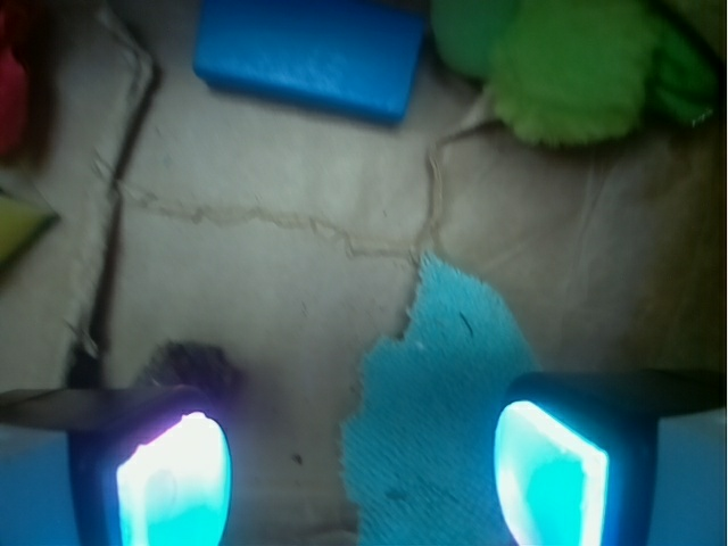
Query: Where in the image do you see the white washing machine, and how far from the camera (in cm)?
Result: I can't see the white washing machine here.
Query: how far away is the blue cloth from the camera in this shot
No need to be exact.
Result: 11 centimetres.
